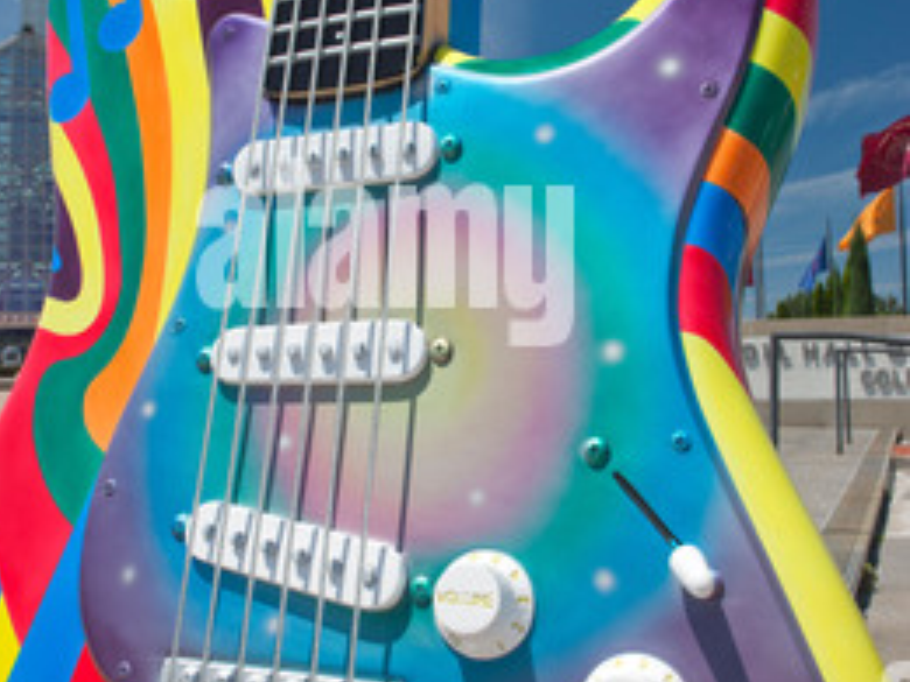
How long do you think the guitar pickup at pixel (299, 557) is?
Roughly 25 cm

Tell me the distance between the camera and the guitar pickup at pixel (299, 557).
Roughly 124 cm

